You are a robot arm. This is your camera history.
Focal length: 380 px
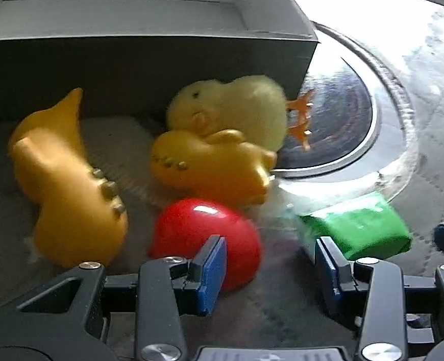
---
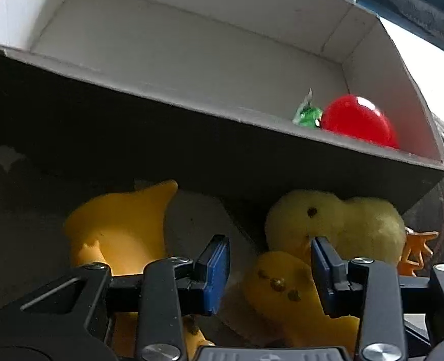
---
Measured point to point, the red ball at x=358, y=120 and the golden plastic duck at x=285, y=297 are 120 millimetres apart.
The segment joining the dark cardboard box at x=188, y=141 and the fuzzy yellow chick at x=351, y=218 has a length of 88 millimetres.
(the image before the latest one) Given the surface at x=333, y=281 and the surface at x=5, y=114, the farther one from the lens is the surface at x=5, y=114.
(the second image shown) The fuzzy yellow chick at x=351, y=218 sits 180 millimetres from the camera.
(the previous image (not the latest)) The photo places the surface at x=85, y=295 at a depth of 82 millimetres.
